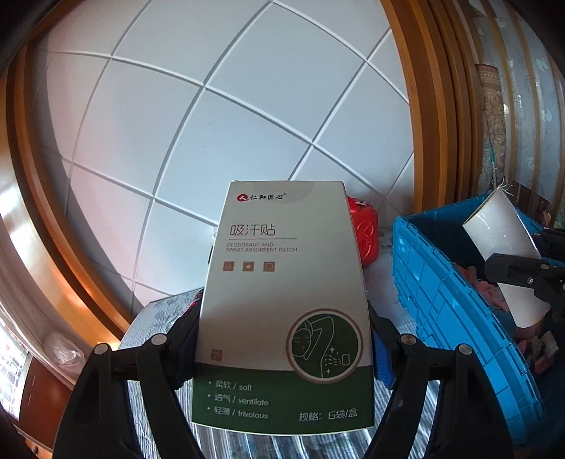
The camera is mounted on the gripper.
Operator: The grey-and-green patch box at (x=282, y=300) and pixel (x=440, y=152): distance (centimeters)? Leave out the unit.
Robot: 99.2
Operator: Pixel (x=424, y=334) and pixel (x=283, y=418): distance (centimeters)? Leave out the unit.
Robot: 47.5
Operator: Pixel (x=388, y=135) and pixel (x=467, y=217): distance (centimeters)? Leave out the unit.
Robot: 47.2
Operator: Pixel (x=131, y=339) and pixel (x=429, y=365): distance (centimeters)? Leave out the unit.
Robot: 102.6
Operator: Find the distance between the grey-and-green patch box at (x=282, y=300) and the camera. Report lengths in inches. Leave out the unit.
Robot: 3.6
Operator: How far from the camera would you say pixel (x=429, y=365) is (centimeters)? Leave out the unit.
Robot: 5.5
